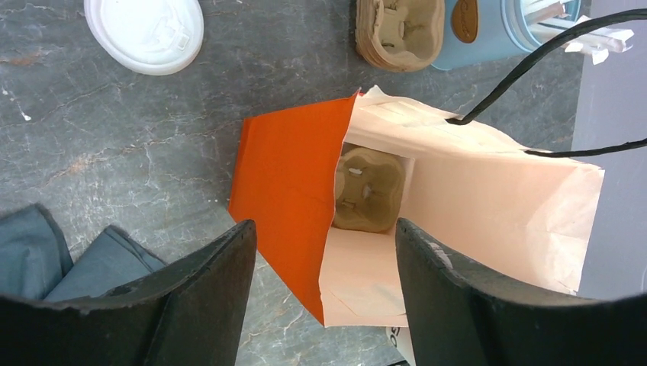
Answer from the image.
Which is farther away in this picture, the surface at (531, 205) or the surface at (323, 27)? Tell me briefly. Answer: The surface at (323, 27), by depth.
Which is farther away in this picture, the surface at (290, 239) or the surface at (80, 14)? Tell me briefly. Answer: The surface at (80, 14), by depth.
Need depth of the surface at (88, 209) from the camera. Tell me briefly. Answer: Around 328 mm.
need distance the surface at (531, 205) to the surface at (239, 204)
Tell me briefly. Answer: Somewhere around 270 mm.
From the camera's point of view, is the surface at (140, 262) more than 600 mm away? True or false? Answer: False
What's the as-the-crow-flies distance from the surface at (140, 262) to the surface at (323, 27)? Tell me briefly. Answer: Looks like 343 mm.
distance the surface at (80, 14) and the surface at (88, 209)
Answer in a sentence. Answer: I get 185 mm.
